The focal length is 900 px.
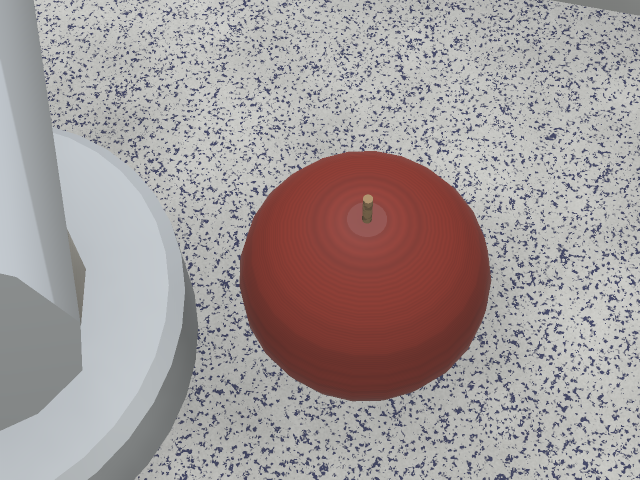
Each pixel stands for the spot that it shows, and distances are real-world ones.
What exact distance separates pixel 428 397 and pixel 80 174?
0.412 ft

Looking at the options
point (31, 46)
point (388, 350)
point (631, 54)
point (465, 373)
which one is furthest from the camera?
point (631, 54)

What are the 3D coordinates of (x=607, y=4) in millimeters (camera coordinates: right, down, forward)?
(109, -89, 344)

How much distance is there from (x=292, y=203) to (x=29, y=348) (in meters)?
0.089

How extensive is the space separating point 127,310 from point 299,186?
2.37 inches

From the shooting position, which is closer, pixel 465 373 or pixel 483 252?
pixel 483 252

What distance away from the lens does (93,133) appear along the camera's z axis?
0.324 meters

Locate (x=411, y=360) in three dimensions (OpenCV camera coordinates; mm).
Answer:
(24, 31, 232)

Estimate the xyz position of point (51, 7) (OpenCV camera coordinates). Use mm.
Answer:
(-105, -91, 353)

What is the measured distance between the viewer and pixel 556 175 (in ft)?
1.023

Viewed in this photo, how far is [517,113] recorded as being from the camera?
0.324 m

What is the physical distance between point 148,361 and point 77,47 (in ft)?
0.495

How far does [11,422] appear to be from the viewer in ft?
0.652

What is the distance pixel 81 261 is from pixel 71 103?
97mm

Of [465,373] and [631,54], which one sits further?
[631,54]

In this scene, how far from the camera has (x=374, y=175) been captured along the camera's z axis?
23.8 centimetres

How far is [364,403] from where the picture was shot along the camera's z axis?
0.275 metres

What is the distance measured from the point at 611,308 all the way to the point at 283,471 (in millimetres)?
116

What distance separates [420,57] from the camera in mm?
337

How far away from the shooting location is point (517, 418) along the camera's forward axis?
0.892 feet

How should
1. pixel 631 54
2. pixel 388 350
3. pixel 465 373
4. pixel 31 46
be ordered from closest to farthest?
pixel 31 46
pixel 388 350
pixel 465 373
pixel 631 54

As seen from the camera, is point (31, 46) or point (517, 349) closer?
point (31, 46)

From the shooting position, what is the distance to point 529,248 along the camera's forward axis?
11.76 inches
